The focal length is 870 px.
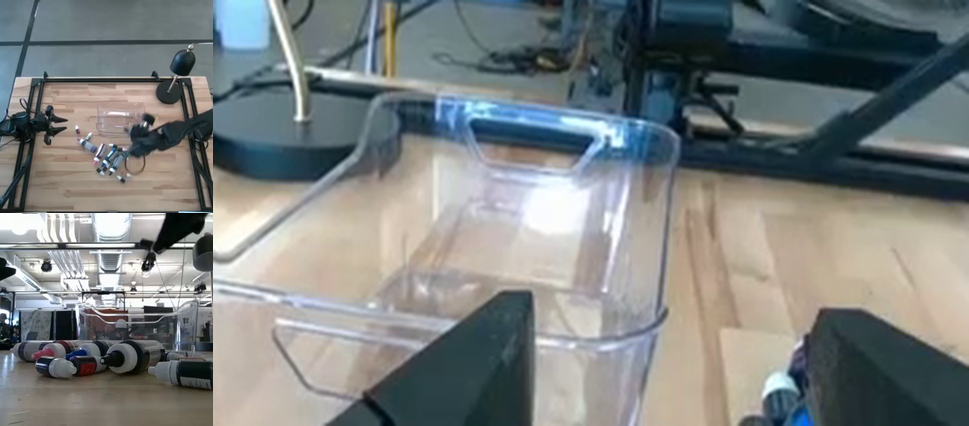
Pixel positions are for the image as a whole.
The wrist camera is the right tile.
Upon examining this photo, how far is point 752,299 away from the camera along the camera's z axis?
1.675ft

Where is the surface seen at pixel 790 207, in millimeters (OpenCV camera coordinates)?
(148, -4, 645)

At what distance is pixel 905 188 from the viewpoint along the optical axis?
27.66 inches

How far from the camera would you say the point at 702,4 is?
0.662 m

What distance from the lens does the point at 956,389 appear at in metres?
0.080

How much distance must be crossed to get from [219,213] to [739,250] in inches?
12.73

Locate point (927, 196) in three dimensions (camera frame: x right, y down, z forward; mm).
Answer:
(273, -13, 701)

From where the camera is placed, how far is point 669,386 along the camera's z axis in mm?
428

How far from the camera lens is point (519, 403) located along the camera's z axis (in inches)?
3.51

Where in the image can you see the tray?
(460,271)

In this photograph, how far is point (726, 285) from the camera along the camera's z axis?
527mm

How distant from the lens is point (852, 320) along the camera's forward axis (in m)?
0.097
